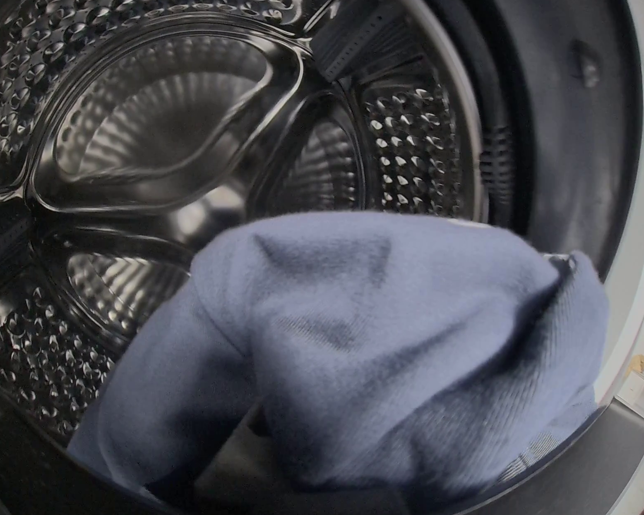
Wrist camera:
**Question:** Depth of the drum seen at column 158, row 115 from the viewer? Roughly is fine. Use a full sentence.
**Answer:** The photo places the drum seen at column 158, row 115 at a depth of 162 mm.

**Question:** From the drum seen at column 158, row 115, how far is the surface at column 256, row 210? Roughly is fine. Use a full sentence.
**Answer:** Between the drum seen at column 158, row 115 and the surface at column 256, row 210, the distance is 159 mm.

**Question:** Guess how far the surface at column 180, row 231 is from the lens. Roughly is fine. Use a full sentence.
**Answer:** The camera sees the surface at column 180, row 231 at a depth of 217 mm.

**Question:** Guess how far the surface at column 303, row 109 is from the lens. Roughly is fine. Use a full sentence.
**Answer:** The distance from the camera to the surface at column 303, row 109 is 242 mm.

**Question:** does the surface at column 175, row 252 sit further than 300 mm away from the lens
True or false?
**Answer:** false

**Question:** What is the Euclidean distance between the surface at column 150, row 282 and the surface at column 211, row 164? Roughly is fine. Use a full sentence.
**Answer:** The direct distance between the surface at column 150, row 282 and the surface at column 211, row 164 works out to 169 mm.

